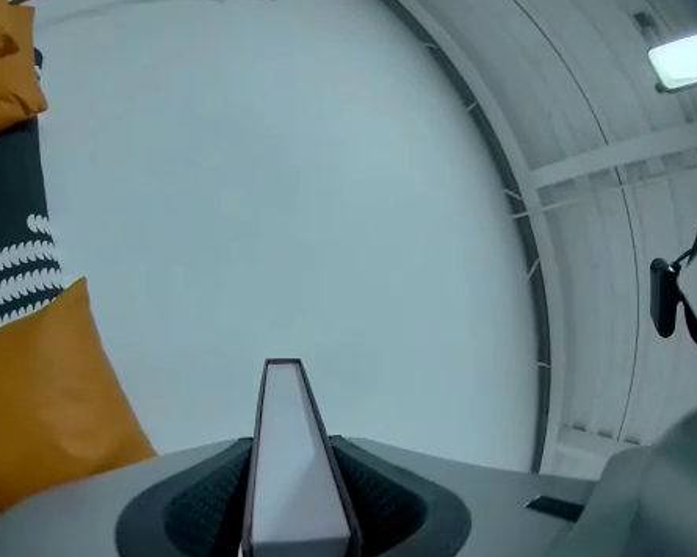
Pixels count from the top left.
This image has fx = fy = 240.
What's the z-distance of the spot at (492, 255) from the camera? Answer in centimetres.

121.3 cm

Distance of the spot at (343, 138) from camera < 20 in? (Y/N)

N

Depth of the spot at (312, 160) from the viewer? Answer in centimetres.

68.3 cm

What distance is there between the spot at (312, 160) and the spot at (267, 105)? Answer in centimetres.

22.3 cm

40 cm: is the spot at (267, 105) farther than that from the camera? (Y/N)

Y

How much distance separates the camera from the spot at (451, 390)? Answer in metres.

0.892 m

